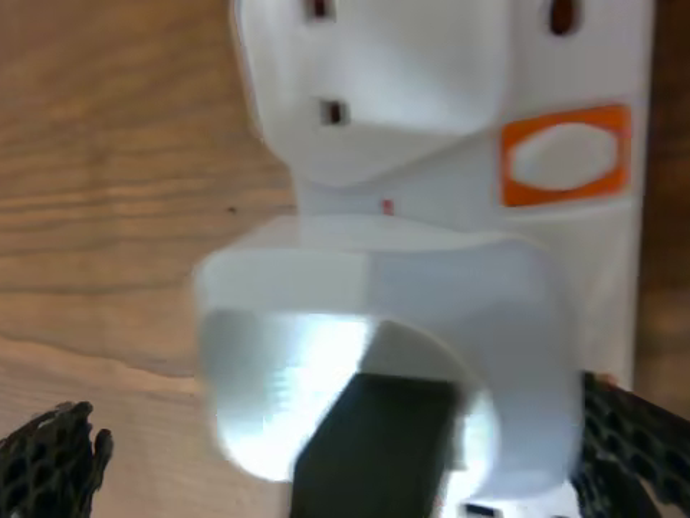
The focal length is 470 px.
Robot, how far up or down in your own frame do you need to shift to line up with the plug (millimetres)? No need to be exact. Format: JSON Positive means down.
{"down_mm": -66}
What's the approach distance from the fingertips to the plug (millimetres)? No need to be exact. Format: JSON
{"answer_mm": 18}
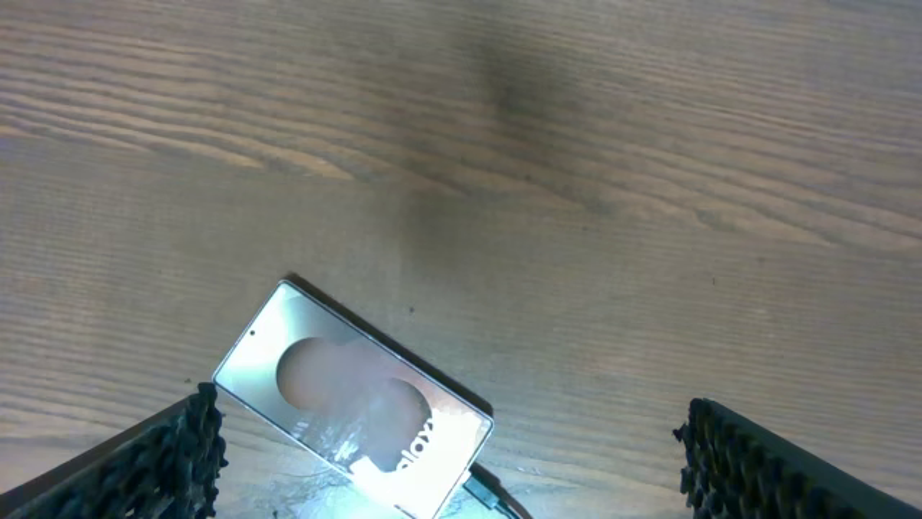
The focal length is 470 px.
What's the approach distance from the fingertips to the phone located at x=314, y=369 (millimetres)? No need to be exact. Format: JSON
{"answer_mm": 159}
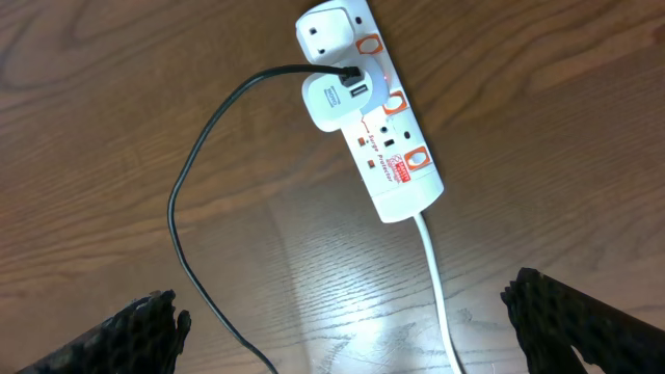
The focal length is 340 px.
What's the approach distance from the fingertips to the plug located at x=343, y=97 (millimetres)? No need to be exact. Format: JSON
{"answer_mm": 208}
